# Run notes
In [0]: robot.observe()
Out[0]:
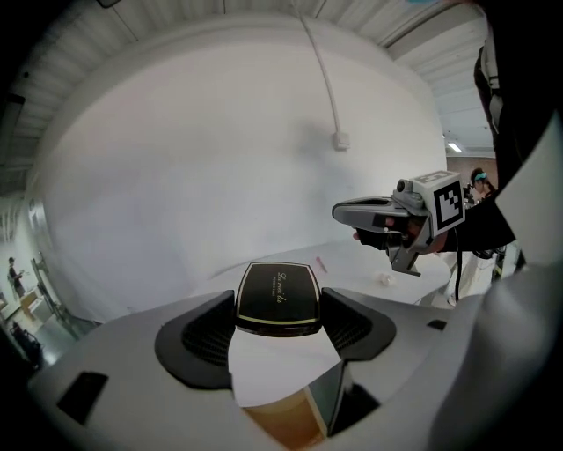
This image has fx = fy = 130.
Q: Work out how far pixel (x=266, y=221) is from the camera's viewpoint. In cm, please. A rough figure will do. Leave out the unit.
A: 66
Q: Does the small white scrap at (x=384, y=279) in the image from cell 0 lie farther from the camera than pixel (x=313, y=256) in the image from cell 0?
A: Nope
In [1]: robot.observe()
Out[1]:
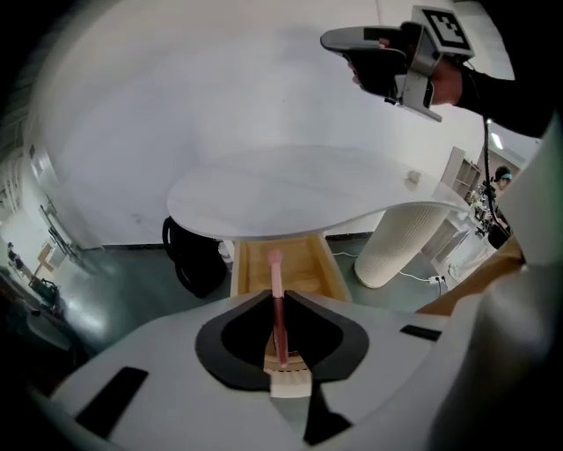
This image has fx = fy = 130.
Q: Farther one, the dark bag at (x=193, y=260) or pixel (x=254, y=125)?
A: dark bag at (x=193, y=260)
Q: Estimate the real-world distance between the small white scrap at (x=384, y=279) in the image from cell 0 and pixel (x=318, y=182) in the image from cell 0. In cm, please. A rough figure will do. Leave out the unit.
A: 54
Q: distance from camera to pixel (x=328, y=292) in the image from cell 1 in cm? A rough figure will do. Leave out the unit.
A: 27
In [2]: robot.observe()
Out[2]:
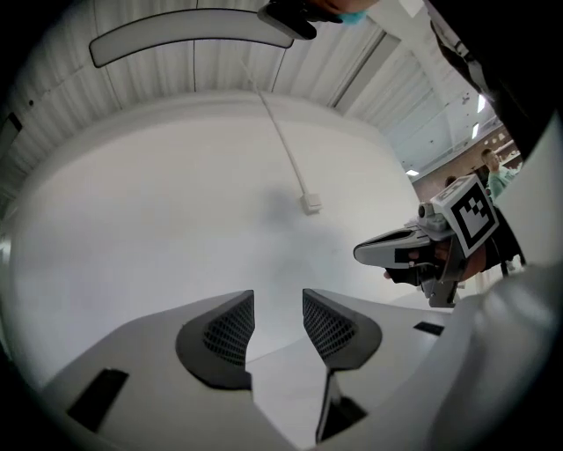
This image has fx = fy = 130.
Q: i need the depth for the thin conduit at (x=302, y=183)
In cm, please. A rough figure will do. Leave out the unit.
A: 68
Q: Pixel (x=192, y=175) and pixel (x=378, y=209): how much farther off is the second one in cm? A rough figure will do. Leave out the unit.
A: 35
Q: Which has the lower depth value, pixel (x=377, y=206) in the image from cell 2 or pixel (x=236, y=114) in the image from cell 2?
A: pixel (x=236, y=114) in the image from cell 2
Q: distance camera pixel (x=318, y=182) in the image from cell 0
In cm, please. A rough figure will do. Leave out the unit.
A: 66
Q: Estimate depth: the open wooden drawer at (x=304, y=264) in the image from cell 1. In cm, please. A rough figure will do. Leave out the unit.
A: 37
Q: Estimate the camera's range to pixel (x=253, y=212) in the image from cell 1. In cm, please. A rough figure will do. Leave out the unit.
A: 20
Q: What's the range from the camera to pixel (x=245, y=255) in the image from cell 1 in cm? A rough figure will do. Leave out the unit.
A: 37
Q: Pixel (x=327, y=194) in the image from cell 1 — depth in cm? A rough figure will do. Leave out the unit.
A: 24
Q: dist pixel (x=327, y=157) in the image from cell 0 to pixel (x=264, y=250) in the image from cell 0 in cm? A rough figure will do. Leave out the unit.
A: 61
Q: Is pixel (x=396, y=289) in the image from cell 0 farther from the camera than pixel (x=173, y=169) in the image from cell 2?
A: Nope
